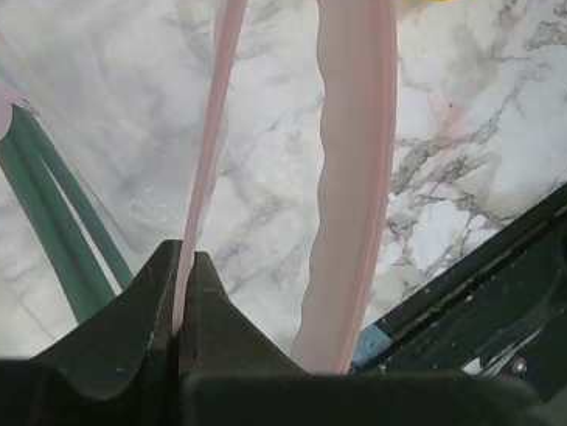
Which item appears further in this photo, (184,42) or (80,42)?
(184,42)

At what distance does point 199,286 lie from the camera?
0.374ft

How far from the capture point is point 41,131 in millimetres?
324

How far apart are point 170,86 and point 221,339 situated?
0.947ft

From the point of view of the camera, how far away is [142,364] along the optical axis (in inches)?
3.05

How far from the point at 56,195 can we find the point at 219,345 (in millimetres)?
260

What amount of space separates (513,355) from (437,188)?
15.3cm

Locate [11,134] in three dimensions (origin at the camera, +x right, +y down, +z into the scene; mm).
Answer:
(-149, -43, 317)

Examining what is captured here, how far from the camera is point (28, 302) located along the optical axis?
332 mm

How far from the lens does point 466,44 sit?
0.455 metres

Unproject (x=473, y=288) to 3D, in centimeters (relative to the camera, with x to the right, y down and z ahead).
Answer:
(14.1, 5.7, 48.2)

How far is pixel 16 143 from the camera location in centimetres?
31.8

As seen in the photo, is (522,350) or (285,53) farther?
(522,350)

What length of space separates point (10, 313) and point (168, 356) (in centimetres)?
28.3

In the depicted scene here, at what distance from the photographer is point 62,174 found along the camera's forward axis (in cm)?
33.0

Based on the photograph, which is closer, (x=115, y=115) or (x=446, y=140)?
(x=115, y=115)

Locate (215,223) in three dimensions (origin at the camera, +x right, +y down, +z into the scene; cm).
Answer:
(-4.3, 0.6, 37.9)

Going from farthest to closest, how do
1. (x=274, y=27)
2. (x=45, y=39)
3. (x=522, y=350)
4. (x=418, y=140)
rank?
(x=522, y=350), (x=418, y=140), (x=274, y=27), (x=45, y=39)

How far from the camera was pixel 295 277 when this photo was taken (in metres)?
0.409

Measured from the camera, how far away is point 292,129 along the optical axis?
0.397m

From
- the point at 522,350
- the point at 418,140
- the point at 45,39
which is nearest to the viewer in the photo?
the point at 45,39

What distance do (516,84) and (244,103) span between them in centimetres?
22.5

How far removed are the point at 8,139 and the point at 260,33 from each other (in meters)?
0.166
